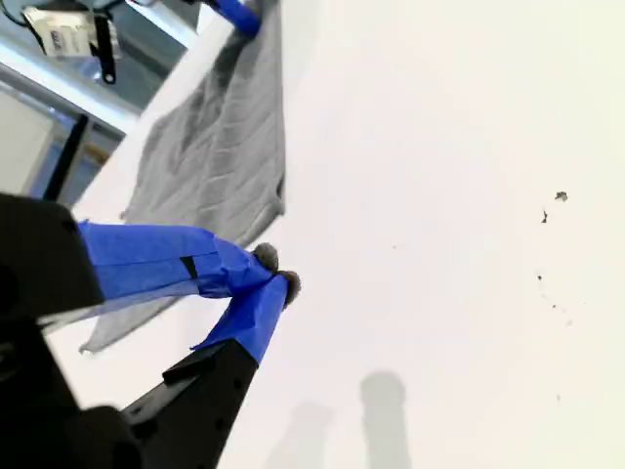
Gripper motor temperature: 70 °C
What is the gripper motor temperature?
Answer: The gripper motor temperature is 70 °C.
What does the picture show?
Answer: It shows a blue-taped robot gripper above a white table with a grey cloth on it.
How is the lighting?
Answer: Very bright, with washed-out whites.
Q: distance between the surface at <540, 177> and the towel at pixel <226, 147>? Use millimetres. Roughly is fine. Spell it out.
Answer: Two hundred forty-three millimetres.
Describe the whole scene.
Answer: A black gripper with blue tape on its fingers reaches over a white surface. A grey cloth lies on the surface behind the fingers, and a few small dark specks or marks are scattered on the right. Metal framing and some other equipment are visible past the table edge at the upper left.
